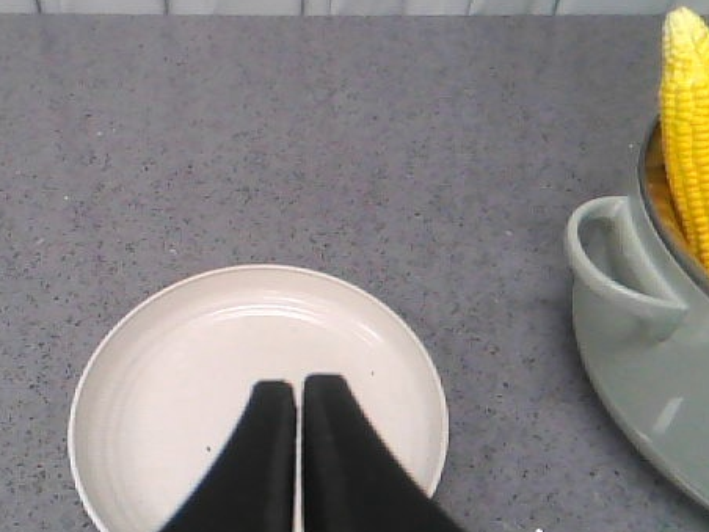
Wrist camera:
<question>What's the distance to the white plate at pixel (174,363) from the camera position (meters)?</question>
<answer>I'd say 0.437 m.</answer>
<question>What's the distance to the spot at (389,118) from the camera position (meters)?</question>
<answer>I'd say 0.625 m.</answer>
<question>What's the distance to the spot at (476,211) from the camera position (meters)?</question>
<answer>I'd say 0.556 m.</answer>
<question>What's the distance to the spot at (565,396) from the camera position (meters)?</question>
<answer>I'd say 0.458 m.</answer>
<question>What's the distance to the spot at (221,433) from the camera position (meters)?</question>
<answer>I'd say 0.416 m.</answer>
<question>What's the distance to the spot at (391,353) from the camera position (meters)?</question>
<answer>I'd say 0.446 m.</answer>
